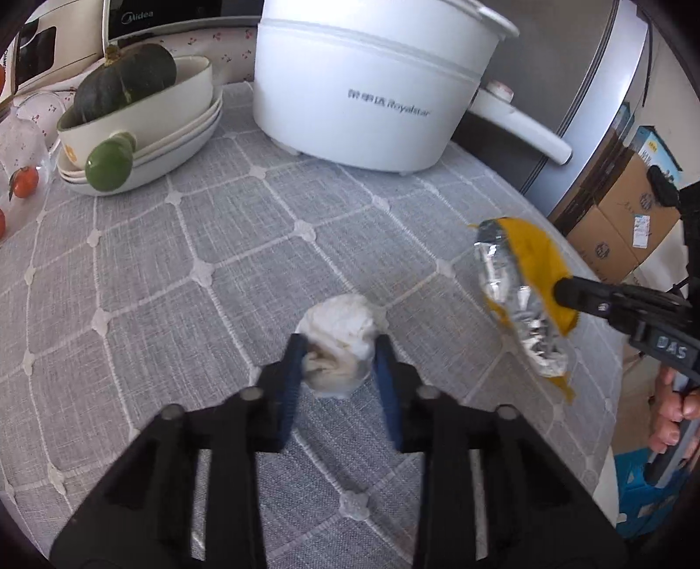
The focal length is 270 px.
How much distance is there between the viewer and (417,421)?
0.227 ft

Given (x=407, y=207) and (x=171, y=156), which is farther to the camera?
(x=407, y=207)

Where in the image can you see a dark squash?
(126, 79)

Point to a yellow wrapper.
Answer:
(524, 279)

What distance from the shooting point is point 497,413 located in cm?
6.4

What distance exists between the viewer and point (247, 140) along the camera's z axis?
21.9 cm

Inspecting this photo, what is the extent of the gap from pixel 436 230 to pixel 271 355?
0.154 meters

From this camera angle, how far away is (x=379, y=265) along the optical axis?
6.59 inches

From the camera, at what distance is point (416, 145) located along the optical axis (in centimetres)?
19.7

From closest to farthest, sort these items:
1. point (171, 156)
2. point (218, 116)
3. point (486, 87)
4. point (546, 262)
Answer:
point (546, 262), point (171, 156), point (218, 116), point (486, 87)

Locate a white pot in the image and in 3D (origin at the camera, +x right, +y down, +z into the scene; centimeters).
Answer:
[363,87], at (1.6, -12.7, 14.8)

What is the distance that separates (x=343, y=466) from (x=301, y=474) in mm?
19

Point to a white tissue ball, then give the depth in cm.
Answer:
(339, 345), 11.1 cm

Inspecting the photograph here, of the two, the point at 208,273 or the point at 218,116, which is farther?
the point at 218,116

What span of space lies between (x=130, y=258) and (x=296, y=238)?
0.108 metres

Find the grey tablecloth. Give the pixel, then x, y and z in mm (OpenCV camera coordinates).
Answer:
[175, 284], at (-90, 4, 128)

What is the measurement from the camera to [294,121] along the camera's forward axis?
18.2 cm

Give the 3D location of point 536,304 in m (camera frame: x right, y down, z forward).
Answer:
(0.101, 0.014, 0.111)

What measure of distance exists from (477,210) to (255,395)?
0.250 metres

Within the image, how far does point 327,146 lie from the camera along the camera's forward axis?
0.192 metres

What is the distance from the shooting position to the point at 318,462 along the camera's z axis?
96mm

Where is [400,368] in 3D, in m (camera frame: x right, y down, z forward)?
(0.022, 0.033, 0.092)
